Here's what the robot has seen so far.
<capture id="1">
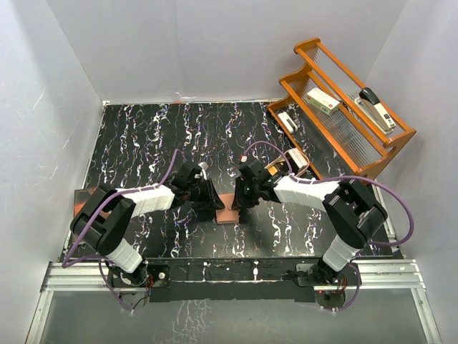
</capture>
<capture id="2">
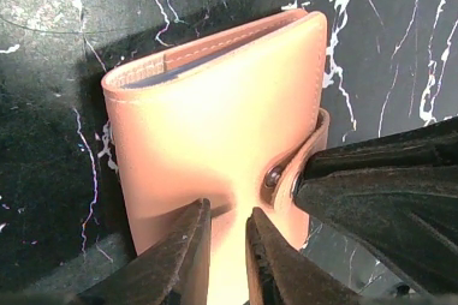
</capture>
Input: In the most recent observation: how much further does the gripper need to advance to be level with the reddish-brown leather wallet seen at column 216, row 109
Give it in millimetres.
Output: 10 millimeters
